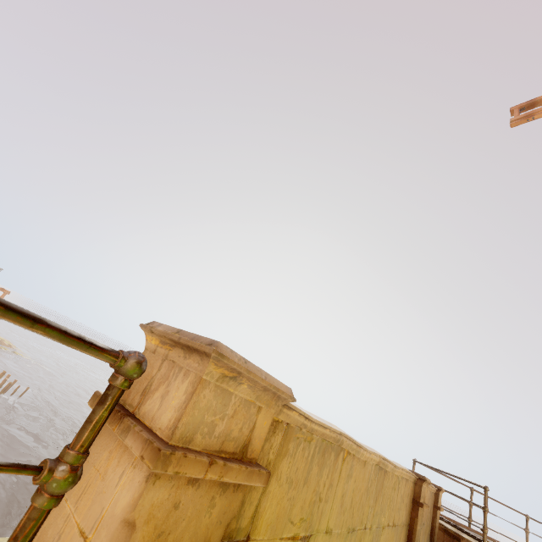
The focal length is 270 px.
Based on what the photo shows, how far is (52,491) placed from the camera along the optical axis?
796 millimetres

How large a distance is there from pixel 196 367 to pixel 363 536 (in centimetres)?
295

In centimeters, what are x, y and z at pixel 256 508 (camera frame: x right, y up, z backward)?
(-8, -121, -139)

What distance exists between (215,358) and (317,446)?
1343mm

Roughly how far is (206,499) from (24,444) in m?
29.9

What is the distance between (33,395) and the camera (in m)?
31.9

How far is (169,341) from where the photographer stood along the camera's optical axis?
3.77 ft

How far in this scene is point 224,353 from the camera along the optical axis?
1.01 meters

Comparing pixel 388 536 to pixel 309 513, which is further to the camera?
pixel 388 536

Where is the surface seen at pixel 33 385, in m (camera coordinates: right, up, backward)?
(-31.20, -15.07, -35.59)

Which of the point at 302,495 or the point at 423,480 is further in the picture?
the point at 423,480

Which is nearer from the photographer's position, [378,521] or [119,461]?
[119,461]

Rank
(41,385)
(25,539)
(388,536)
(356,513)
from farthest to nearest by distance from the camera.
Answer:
1. (41,385)
2. (388,536)
3. (356,513)
4. (25,539)

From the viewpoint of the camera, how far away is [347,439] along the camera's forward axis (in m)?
2.20

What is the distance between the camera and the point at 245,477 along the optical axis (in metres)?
1.09

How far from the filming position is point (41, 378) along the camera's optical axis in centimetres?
4109

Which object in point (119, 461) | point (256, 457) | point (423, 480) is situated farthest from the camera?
point (423, 480)

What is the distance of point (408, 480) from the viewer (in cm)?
398

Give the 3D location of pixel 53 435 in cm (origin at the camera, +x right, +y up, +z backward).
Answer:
(-1960, -1486, -2445)

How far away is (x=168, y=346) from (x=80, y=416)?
42.4 metres

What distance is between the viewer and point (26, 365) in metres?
43.9

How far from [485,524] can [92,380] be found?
229 feet

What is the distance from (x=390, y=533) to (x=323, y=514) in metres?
2.30
